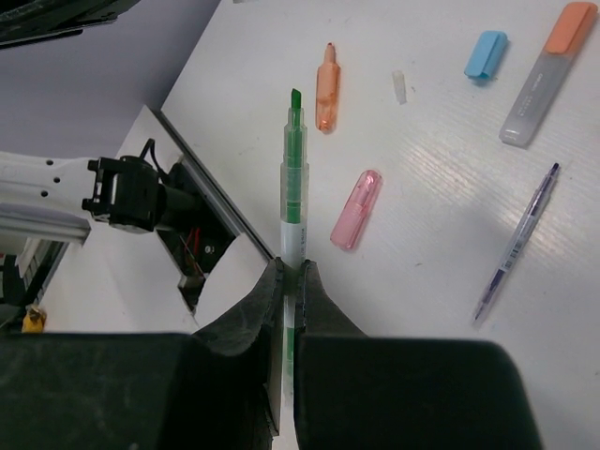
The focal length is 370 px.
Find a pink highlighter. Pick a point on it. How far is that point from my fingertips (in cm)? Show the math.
Where the fingertips would meet: at (293, 269), depth: about 14.9 cm
Pink highlighter: at (347, 232), depth: about 37.7 cm
Ahead = object depth - fingertip depth = 37.7 - 14.9 = 22.8 cm
Right of the fingertips: about 4.6 cm
Down from the fingertips: about -0.9 cm
Distance = sqrt(ahead^2 + right^2 + down^2) = sqrt(22.8^2 + 4.6^2 + (-0.9)^2) = 23.3 cm
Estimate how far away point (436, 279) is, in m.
0.33
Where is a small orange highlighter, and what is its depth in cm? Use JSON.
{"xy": [328, 74], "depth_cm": 43.0}
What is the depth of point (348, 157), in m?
0.41
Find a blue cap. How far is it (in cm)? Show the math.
Pixel: (486, 55)
Edges: (476, 78), (497, 31)
Apparent span = sqrt((497 - 476)^2 + (78 - 31)^2) = 51 px
Physical span: about 4.4 cm
Distance from the camera = focal length * physical span / apparent span = 370 * 4.4 / 51 = 31.9 cm
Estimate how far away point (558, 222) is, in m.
0.28
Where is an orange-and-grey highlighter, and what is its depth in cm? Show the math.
Pixel: (576, 21)
Edges: (534, 65), (562, 80)
Apparent span = sqrt((562 - 534)^2 + (80 - 65)^2) = 32 px
Physical span: about 2.5 cm
Distance from the camera = focal length * physical span / apparent span = 370 * 2.5 / 32 = 28.9 cm
